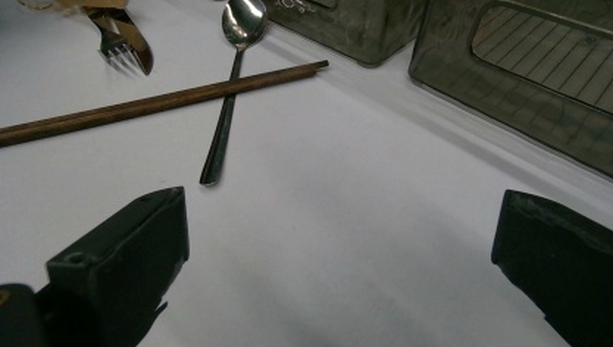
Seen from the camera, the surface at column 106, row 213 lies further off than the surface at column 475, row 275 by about 1 inch.
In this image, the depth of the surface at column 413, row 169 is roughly 7 inches.
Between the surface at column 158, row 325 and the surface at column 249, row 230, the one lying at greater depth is the surface at column 249, row 230.
